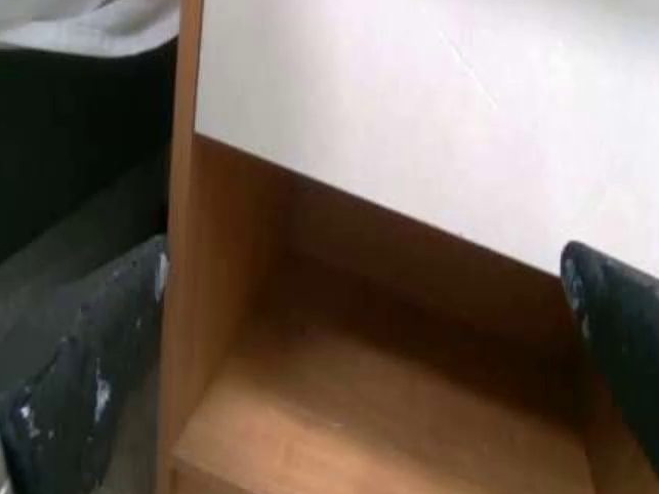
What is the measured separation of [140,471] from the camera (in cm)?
45.5

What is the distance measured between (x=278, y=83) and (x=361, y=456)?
0.27 m

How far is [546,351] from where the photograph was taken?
60.6 cm

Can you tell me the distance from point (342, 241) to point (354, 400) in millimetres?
187

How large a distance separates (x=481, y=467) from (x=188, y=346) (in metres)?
0.28

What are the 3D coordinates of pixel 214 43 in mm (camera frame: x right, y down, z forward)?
(-62, -82, 268)

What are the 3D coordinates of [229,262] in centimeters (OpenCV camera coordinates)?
(-8.5, 1.0, 42.4)

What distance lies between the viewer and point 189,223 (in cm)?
32.4

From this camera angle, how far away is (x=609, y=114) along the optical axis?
226 mm

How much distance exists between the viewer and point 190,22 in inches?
10.55

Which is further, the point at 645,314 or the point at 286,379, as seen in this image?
the point at 286,379

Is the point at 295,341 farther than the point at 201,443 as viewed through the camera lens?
Yes

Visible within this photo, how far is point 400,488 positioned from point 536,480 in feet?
0.46

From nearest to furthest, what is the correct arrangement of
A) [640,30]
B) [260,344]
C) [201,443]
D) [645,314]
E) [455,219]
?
[645,314] → [640,30] → [455,219] → [201,443] → [260,344]

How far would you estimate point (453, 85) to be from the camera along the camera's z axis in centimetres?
24.0

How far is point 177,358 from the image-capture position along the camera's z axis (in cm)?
36.8

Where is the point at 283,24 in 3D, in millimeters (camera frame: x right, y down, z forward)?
(-23, -85, 254)

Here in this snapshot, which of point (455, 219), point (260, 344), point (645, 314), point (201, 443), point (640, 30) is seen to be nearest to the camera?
point (645, 314)

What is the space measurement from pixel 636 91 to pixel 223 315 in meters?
0.34

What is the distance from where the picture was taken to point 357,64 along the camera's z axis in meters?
0.25

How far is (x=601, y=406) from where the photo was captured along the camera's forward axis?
0.50 meters

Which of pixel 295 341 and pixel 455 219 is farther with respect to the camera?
pixel 295 341

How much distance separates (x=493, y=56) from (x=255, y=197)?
0.27m
